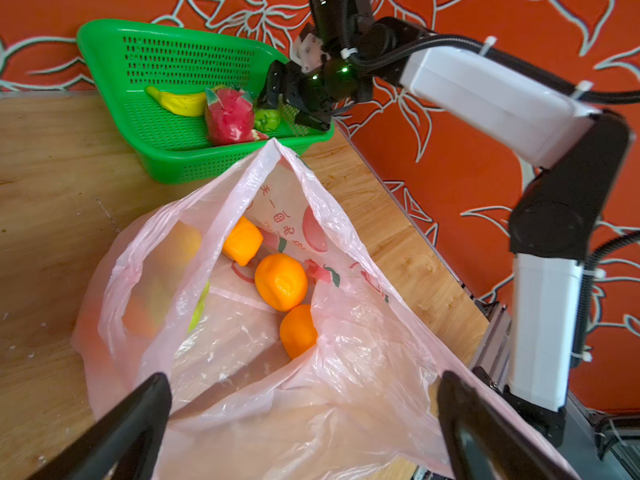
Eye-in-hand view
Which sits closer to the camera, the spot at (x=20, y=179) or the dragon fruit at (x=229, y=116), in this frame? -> spot at (x=20, y=179)
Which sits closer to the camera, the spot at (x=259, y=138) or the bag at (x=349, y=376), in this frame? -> bag at (x=349, y=376)
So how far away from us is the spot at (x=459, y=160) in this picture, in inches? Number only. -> 25.6
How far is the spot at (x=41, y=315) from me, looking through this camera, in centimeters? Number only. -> 26.9
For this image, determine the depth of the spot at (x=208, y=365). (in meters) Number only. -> 0.325
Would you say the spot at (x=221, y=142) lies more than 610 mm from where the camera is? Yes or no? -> no
